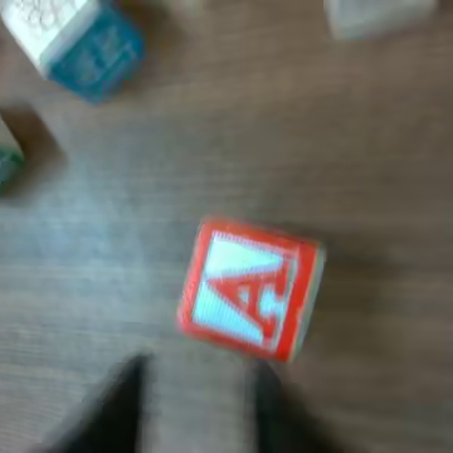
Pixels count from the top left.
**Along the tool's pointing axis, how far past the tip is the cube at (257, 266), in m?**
0.015 meters in the pointing direction.

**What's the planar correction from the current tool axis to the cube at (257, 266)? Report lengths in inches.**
The gripper should go 0.6 inches to the right and 0.8 inches up.

